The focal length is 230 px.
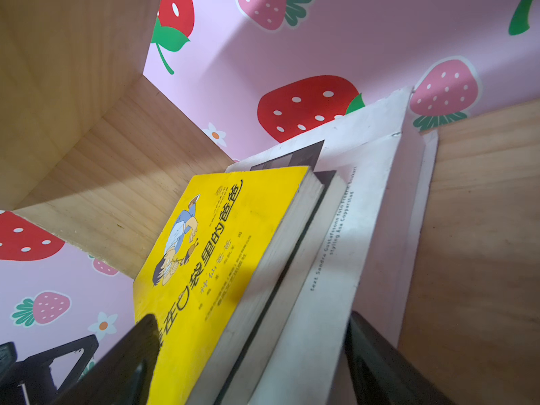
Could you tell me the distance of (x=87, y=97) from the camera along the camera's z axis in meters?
0.185

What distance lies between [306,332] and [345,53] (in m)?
0.309

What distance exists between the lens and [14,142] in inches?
5.46

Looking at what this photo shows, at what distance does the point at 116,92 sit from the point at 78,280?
511 millimetres

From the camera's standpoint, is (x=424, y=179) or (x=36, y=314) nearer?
(x=424, y=179)

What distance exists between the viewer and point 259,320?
10.9 cm

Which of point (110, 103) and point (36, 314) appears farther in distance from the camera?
point (36, 314)

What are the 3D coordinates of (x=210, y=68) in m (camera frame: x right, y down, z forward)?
(-0.103, -0.216, 0.378)

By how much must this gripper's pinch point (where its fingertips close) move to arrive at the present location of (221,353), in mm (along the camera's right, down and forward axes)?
(-14, 17, 10)

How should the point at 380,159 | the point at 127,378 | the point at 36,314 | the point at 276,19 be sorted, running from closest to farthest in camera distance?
the point at 127,378
the point at 380,159
the point at 276,19
the point at 36,314

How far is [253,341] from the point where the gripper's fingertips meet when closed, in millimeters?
16

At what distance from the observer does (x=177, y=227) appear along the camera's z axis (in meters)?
0.243

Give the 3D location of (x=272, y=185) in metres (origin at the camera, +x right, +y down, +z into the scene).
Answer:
(0.001, -0.010, 0.146)

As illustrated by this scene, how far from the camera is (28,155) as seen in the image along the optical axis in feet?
0.533

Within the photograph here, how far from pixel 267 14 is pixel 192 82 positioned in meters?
0.193

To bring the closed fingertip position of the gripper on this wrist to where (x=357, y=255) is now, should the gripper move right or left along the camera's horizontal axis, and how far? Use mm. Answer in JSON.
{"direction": "right", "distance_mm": 47}

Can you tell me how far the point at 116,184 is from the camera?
255 mm

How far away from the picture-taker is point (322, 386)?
0.086m

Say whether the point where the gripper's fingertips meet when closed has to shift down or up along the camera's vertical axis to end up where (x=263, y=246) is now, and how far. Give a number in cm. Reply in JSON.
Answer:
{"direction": "up", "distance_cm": 2.7}

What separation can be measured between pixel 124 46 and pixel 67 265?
1.853 ft

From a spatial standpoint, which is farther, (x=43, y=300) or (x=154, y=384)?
(x=43, y=300)

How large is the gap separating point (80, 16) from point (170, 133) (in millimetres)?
187

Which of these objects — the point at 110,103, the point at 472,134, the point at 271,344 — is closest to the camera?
the point at 271,344

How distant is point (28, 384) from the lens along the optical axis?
8.84 inches

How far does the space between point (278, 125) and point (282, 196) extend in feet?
1.038

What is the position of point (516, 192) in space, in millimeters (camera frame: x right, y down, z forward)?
(118, -5, 120)

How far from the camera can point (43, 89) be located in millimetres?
130
